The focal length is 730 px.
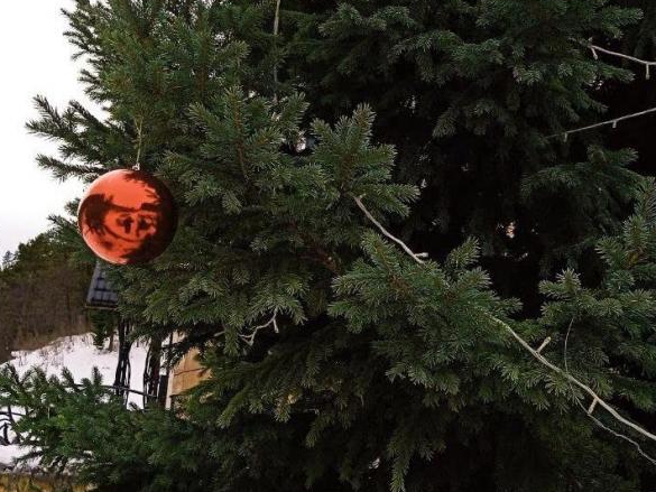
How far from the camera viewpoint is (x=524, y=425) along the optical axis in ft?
5.57

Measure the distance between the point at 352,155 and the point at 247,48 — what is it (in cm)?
40

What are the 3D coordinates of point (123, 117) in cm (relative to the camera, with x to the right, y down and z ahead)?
(-49, -31, 174)

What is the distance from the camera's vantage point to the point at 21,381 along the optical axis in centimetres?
242

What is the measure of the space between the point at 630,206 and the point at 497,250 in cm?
49

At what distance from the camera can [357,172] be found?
1.36 m

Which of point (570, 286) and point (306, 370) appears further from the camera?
point (306, 370)

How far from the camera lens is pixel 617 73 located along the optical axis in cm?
179

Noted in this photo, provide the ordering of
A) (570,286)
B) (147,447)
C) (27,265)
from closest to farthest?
(570,286), (147,447), (27,265)

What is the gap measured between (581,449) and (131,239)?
1.21 m

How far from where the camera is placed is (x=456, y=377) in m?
1.29

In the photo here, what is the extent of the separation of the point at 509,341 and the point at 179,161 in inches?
27.3

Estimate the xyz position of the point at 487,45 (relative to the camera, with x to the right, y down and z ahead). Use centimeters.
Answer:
(37, -47, 169)

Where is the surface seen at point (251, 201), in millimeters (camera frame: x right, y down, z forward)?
(-146, -86, 1395)

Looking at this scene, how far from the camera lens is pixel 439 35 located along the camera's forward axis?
5.95 feet

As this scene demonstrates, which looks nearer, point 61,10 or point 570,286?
point 570,286

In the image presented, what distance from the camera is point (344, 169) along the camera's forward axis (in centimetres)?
131

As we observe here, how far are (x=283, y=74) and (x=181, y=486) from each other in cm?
127

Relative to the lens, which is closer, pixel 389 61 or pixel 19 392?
pixel 389 61

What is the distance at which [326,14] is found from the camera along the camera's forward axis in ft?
6.33

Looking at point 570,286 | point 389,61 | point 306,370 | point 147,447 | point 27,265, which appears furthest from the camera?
point 27,265

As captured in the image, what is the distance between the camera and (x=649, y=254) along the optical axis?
4.25ft

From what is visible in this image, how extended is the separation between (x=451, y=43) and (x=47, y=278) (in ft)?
92.2
